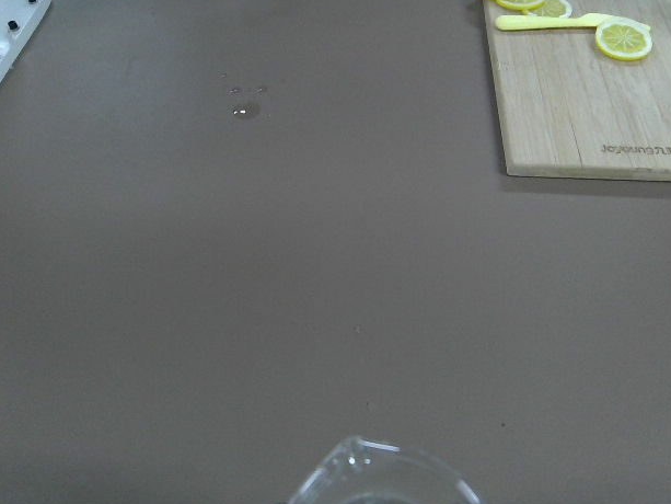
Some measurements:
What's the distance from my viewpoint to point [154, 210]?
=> 0.473 m
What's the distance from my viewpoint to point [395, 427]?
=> 0.356 m
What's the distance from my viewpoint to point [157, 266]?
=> 0.438 m
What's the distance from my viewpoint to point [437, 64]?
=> 0.579 m
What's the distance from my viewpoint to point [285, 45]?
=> 0.609 m
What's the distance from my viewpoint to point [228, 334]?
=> 0.400 m
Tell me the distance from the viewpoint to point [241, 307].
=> 0.413 m
